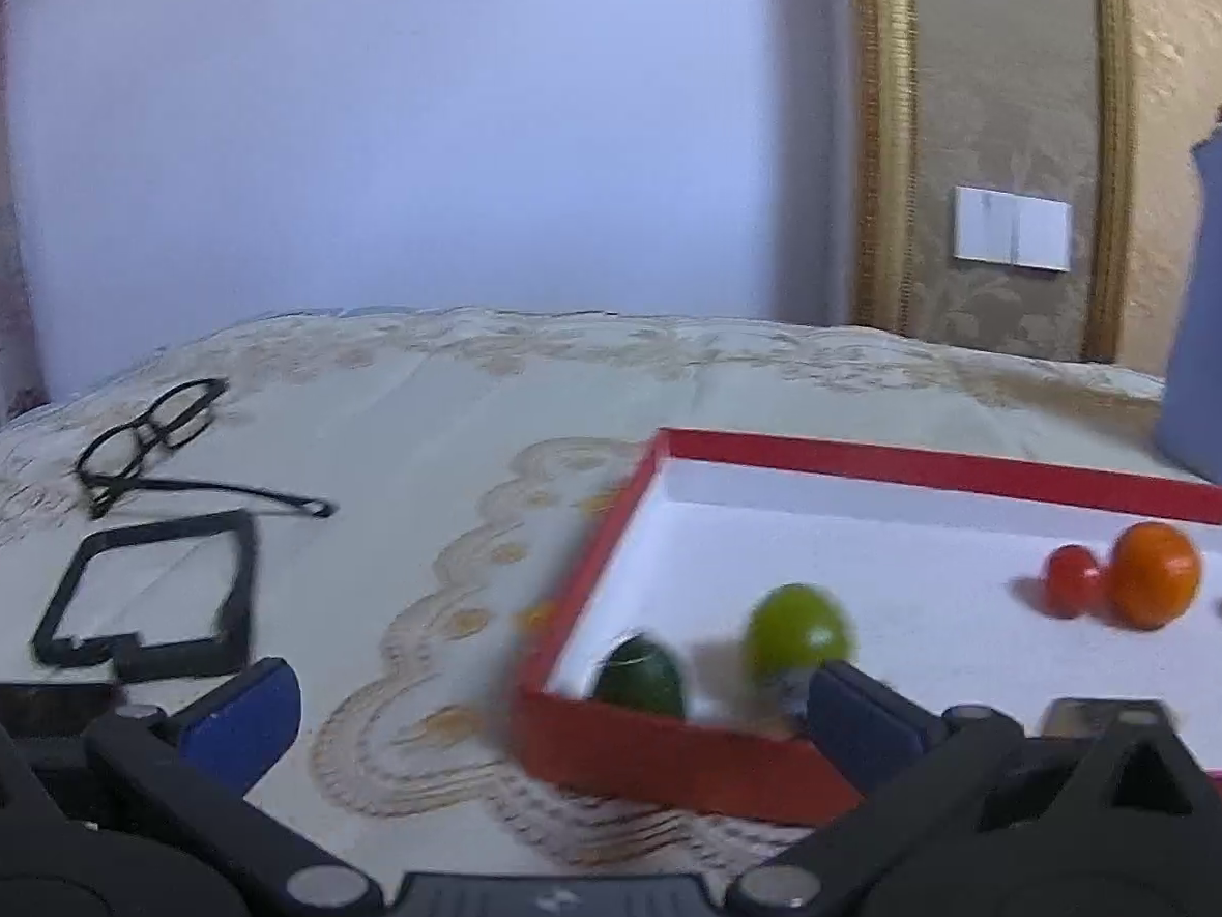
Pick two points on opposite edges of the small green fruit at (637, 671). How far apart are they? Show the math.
Real size ≈ 2.1 cm
Edges: (603, 664), (681, 681)
Size in pixels = √((681 - 603)² + (681 - 664)²) = 80 px
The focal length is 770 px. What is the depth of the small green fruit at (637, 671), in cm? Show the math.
Depth = focal length × real size / size in pixels = 770 × 2.1 / 80 = 20.2 cm
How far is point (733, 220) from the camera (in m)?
0.930
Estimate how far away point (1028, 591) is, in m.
0.266
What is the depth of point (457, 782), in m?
0.200
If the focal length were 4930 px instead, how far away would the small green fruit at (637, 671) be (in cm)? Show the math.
Depth = focal length × real size / size in pixels = 4930 × 2.1 / 80 = 129.4 cm
